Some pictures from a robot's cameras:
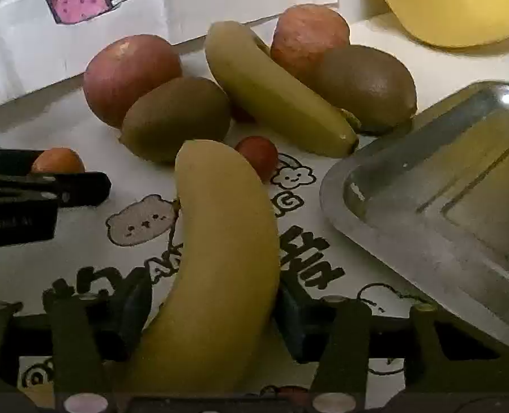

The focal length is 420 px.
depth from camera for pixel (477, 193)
0.200 m.

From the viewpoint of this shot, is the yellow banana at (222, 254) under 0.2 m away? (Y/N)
Y.

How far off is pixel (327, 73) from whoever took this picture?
0.234 m.

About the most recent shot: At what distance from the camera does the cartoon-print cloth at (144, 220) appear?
0.214 m.

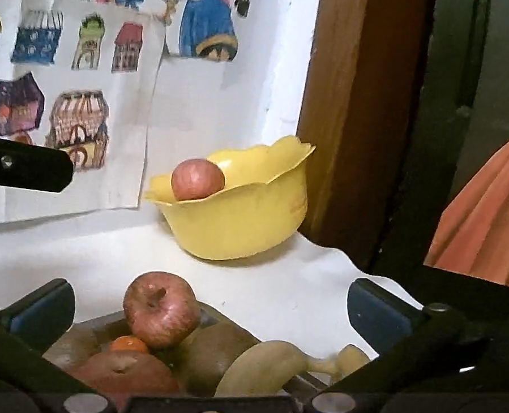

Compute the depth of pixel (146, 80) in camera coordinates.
0.498 m.

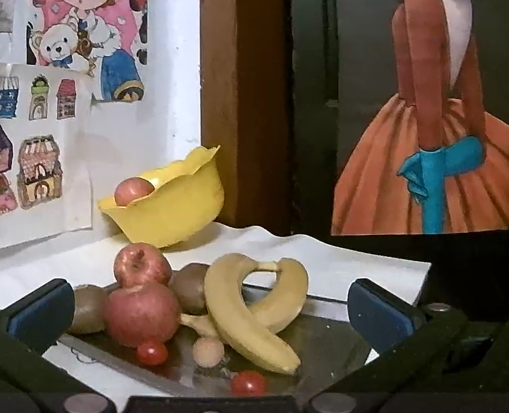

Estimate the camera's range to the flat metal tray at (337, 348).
0.368 m.

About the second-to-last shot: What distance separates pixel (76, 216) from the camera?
0.496 m.

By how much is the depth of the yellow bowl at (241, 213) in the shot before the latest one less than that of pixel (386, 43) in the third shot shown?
0.472 m.

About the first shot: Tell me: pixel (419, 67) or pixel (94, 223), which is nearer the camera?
Pixel (94, 223).

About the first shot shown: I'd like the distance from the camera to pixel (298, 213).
0.206 m.

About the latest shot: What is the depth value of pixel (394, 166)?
0.977 m.

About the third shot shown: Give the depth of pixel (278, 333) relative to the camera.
0.398 m.

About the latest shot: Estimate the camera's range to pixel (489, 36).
0.913 m.

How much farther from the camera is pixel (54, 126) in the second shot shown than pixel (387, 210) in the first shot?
0.233 m.

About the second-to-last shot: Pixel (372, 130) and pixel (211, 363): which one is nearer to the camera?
Pixel (211, 363).

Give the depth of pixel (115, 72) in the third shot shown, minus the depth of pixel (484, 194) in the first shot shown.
0.469 m.

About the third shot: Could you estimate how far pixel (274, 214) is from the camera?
0.942 m.

